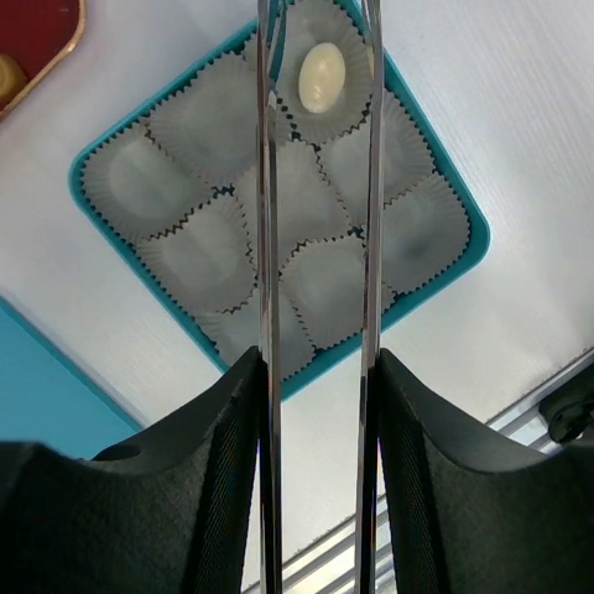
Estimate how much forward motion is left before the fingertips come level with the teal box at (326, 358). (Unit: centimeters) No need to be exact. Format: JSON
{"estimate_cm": 9}
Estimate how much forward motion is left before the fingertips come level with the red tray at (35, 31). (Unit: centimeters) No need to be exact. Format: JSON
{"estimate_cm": 22}
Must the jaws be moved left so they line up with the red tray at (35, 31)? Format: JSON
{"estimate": true}
